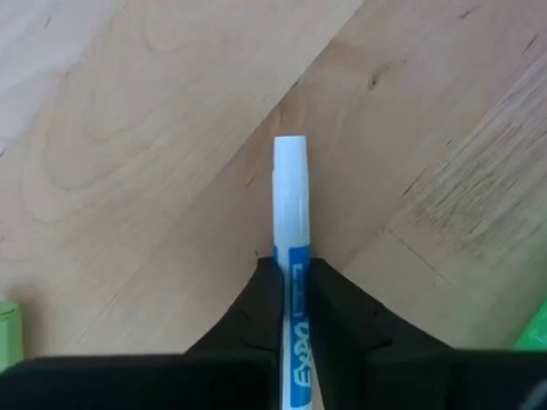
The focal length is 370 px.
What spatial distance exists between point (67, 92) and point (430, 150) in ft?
0.316

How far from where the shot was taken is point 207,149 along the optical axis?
0.320 feet

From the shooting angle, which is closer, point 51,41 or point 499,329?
point 51,41

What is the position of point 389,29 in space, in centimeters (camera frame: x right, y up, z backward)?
(2.9, 4.4, -9.4)

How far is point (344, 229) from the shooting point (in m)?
0.104

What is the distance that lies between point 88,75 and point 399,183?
8.7 cm

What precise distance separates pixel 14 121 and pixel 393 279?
11.2 centimetres

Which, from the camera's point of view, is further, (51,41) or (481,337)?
(481,337)

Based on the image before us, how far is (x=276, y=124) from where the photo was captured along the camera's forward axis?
9.7 centimetres

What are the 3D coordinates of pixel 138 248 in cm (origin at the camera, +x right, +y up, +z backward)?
(-3.8, -1.2, -10.2)

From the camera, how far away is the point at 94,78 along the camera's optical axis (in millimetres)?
92

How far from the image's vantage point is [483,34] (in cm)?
9.6

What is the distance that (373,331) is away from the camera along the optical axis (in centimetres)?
6.5

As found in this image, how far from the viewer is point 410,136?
10.0 cm

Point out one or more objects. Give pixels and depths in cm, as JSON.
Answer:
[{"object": "wooden tabletop", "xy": [116, 136], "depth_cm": 9.5}, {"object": "blue-and-white marker", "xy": [290, 216], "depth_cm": 9.3}]

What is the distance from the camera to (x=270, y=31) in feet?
0.304

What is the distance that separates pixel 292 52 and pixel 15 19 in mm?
69
